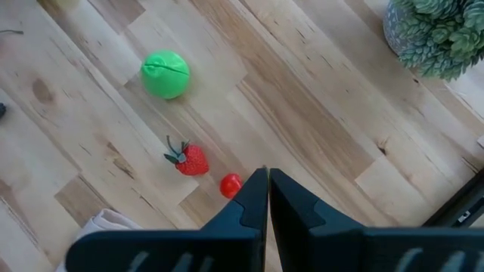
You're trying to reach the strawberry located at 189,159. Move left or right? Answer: left
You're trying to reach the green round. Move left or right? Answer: left
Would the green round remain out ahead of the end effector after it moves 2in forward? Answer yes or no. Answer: Yes
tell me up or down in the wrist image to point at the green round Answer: up
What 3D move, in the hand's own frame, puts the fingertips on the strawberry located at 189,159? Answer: 2.7in to the left / 2.2in down / 5.3in forward
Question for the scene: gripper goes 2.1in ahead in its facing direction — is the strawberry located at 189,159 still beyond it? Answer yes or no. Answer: Yes
